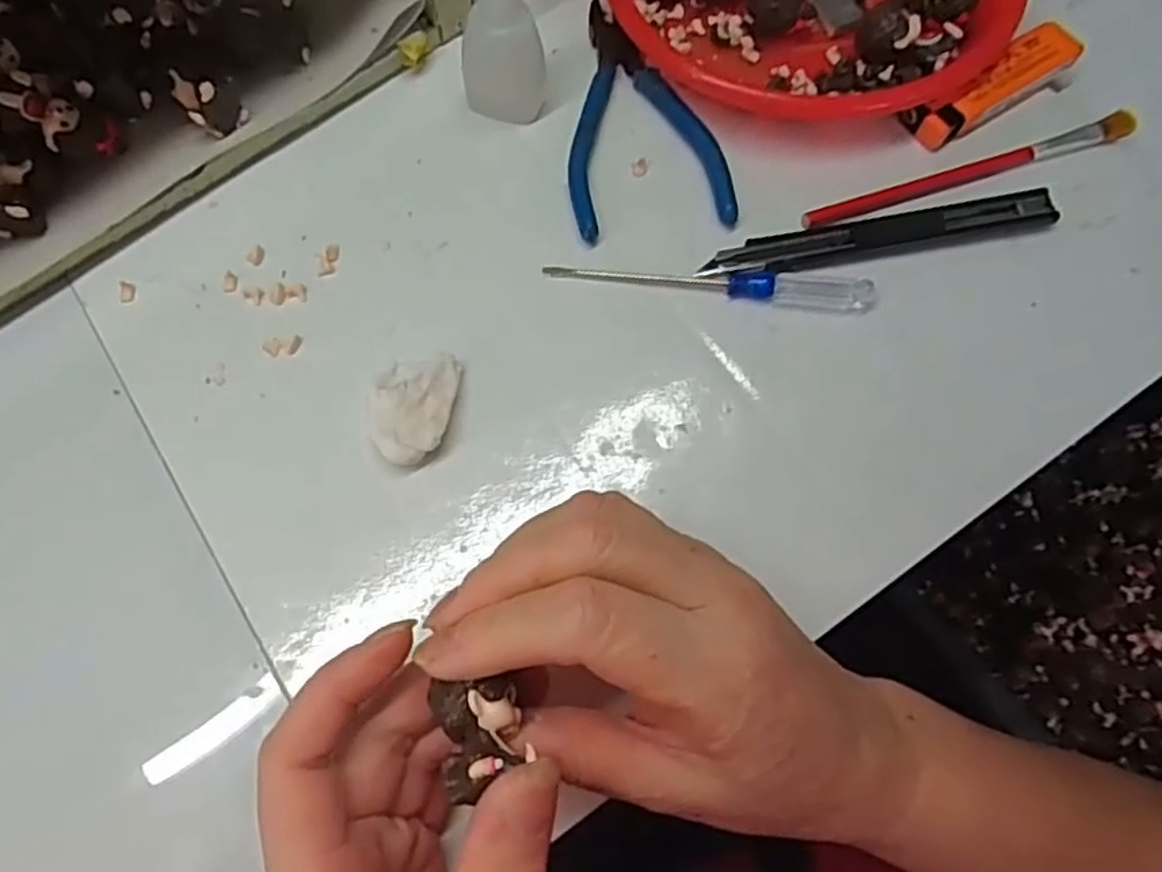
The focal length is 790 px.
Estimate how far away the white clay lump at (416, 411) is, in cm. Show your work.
Opposite edges: (416, 362), (416, 467)
Actual span across the line of sight ≈ 3.9 cm
Apparent span = 467 − 362 = 105 px
Distance = focal length × actual span ÷ apparent span = 790 × 3.9 ÷ 105 = 29.3 cm
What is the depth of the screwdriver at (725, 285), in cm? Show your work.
Opposite edges: (547, 277), (876, 297)
Actual span across the line of sight ≈ 12.8 cm
Apparent span = √((876 − 547)² + (297 − 277)²) = 330 px
Distance = focal length × actual span ÷ apparent span = 790 × 12.8 ÷ 330 = 30.6 cm
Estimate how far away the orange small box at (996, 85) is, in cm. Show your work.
Opposite edges: (913, 139), (1073, 34)
Actual span across the line of sight ≈ 8.3 cm
Apparent span = √((1073 − 913)² + (139 − 34)²) = 191 px
Distance = focal length × actual span ÷ apparent span = 790 × 8.3 ÷ 191 = 34.3 cm
